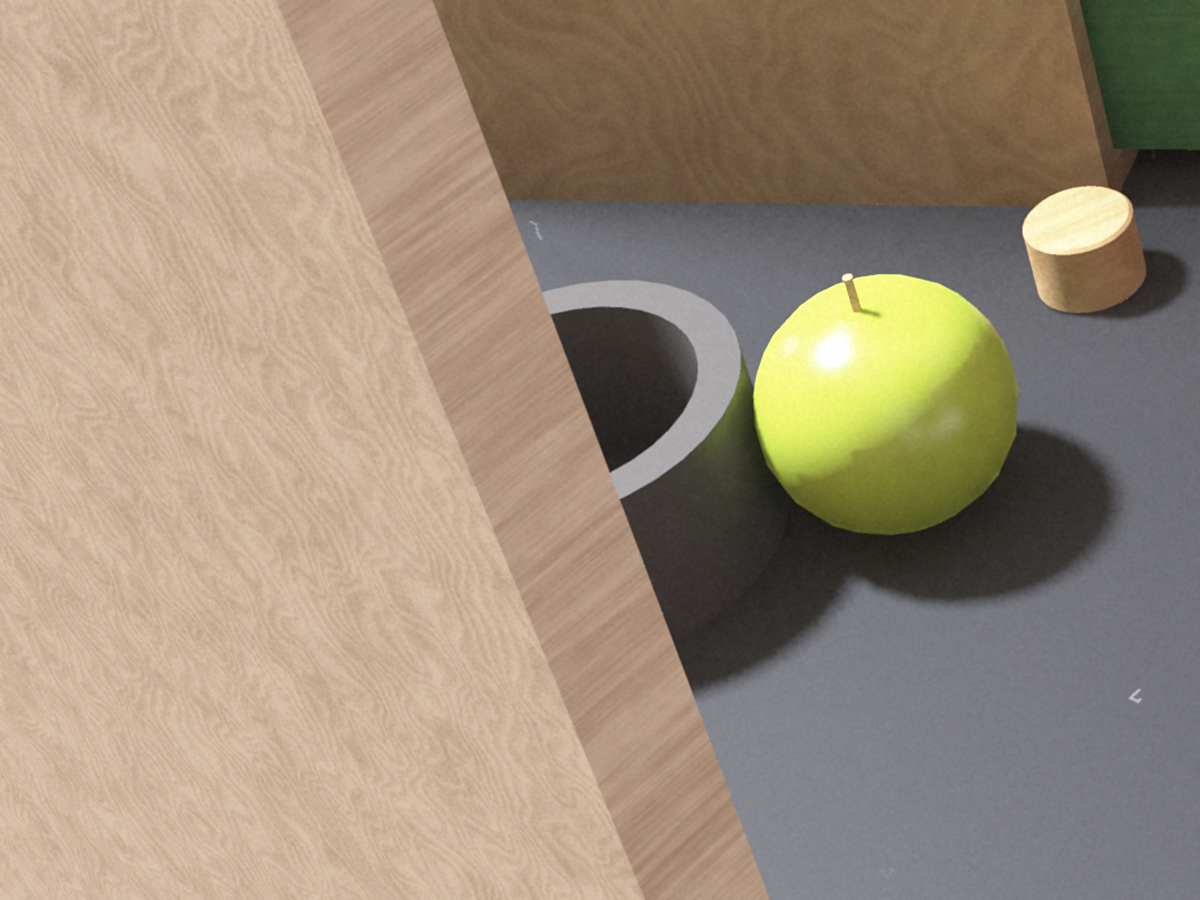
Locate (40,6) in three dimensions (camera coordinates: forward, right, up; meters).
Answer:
(0.431, -0.077, 0.061)

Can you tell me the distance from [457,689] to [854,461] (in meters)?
0.30

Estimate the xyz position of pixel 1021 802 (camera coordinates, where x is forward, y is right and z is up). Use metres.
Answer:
(0.712, 0.095, -0.080)

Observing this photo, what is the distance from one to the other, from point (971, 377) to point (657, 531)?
0.09 metres

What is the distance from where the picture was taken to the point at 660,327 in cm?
81.8

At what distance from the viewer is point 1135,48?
856 millimetres

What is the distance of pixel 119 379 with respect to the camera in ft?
1.65

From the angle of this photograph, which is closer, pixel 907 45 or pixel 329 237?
pixel 329 237

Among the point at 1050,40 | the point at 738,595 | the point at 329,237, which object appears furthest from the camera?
the point at 1050,40

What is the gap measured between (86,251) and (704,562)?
0.33 m

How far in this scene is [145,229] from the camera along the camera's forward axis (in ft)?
1.49

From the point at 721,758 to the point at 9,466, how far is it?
0.755ft

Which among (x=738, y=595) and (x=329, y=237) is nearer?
(x=329, y=237)

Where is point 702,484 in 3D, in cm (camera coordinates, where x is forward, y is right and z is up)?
(77.3, 2.5, -0.8)

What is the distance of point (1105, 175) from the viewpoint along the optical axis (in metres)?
0.87

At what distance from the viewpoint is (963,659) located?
75.4 centimetres

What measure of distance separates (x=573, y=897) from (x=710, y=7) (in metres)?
0.44

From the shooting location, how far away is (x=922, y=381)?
0.76 metres

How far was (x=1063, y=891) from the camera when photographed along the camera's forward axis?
68.8 centimetres

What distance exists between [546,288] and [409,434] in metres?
0.50

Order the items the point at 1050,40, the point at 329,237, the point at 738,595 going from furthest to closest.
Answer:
the point at 1050,40 > the point at 738,595 > the point at 329,237

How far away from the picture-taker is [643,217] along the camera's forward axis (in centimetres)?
94.2
